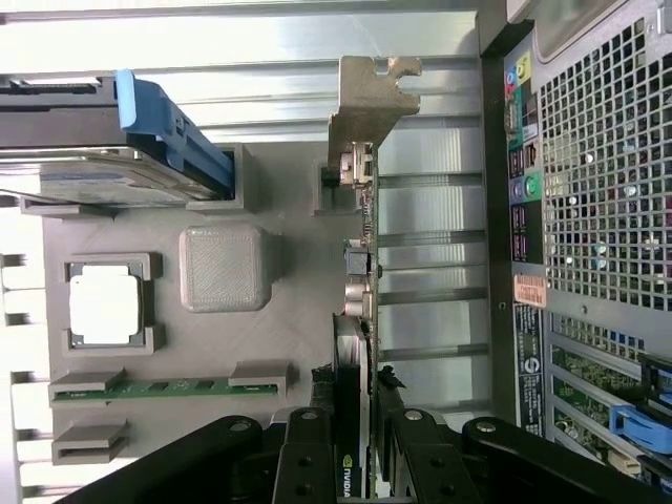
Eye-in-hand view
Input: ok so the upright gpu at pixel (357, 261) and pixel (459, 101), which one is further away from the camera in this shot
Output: Pixel (459, 101)
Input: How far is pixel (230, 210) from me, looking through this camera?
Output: Approx. 24.2 centimetres
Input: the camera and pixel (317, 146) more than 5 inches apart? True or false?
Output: True
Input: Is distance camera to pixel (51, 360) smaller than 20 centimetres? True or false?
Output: False
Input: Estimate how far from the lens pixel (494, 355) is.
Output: Approx. 27.5 centimetres
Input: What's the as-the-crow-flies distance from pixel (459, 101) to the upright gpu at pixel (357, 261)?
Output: Approx. 18.9 centimetres
